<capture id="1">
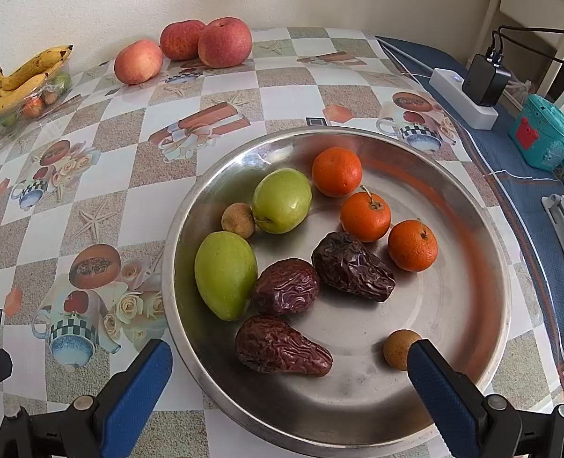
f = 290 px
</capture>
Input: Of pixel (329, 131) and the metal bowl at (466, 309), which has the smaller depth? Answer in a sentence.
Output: Checking pixel (329, 131) against the metal bowl at (466, 309), the one with less depth is the metal bowl at (466, 309).
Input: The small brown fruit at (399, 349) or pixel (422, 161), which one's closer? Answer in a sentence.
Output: For pixel (422, 161) versus the small brown fruit at (399, 349), closer to the camera is the small brown fruit at (399, 349).
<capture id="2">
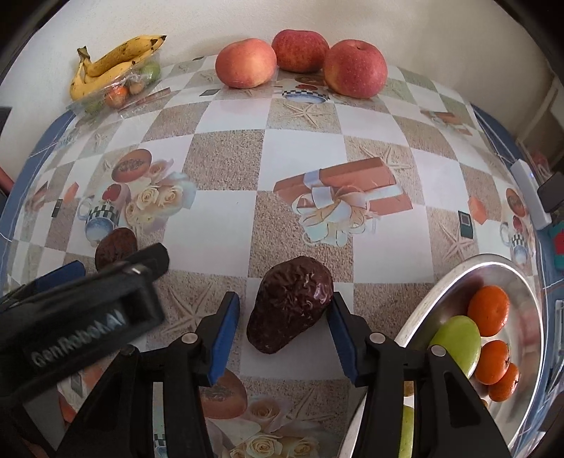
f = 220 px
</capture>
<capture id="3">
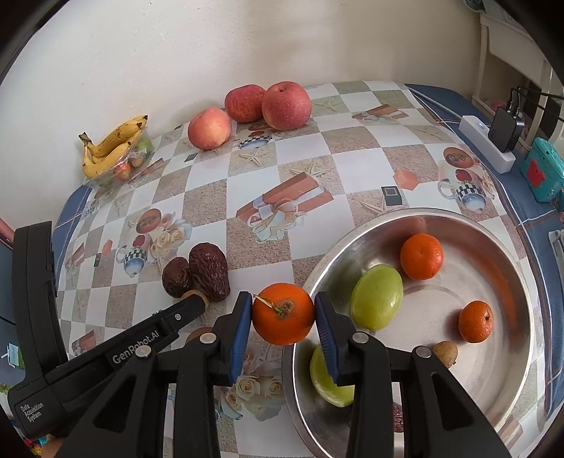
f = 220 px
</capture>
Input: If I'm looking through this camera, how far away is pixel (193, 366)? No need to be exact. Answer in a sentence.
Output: The depth at pixel (193, 366) is 6 cm.
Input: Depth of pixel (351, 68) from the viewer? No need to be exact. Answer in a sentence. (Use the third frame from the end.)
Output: Pixel (351, 68) is at a depth of 35 cm.
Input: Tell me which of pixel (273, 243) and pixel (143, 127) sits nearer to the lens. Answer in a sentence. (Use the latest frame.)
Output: For pixel (273, 243) versus pixel (143, 127), closer to the camera is pixel (273, 243).
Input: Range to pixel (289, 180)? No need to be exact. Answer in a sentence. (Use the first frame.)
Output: Relative to the camera, pixel (289, 180) sits at a depth of 19 cm.
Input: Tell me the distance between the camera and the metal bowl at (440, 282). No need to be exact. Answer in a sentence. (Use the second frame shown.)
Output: From the lens, the metal bowl at (440, 282) is about 9 cm away.
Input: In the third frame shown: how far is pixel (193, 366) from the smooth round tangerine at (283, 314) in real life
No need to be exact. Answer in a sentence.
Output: The distance from the smooth round tangerine at (283, 314) to pixel (193, 366) is 5 cm.
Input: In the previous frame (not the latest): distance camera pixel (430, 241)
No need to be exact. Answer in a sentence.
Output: The distance from the camera to pixel (430, 241) comes out to 13 cm.
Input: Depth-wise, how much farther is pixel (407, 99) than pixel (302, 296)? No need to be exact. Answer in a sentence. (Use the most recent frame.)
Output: Relative to the camera, pixel (407, 99) is deeper than pixel (302, 296) by 17 cm.
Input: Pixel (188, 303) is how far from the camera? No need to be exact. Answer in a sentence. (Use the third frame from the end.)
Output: The distance from the camera to pixel (188, 303) is 15 cm.
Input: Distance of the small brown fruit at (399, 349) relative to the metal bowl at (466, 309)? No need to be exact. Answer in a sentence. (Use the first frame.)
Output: The real-world distance between the metal bowl at (466, 309) and the small brown fruit at (399, 349) is approximately 7 cm.
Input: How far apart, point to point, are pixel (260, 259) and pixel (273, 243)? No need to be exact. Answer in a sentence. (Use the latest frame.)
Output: A straight line from pixel (260, 259) to pixel (273, 243) would be 2 cm long.
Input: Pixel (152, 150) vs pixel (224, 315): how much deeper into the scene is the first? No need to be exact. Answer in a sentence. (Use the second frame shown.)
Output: Compared with pixel (224, 315), pixel (152, 150) is farther from the lens by 7 cm.
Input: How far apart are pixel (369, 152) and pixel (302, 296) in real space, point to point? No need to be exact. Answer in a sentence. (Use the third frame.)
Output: Taking depth into account, pixel (369, 152) and pixel (302, 296) are 20 cm apart.
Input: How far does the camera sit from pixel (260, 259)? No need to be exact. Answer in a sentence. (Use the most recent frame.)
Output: In camera coordinates, pixel (260, 259) has a depth of 21 cm.
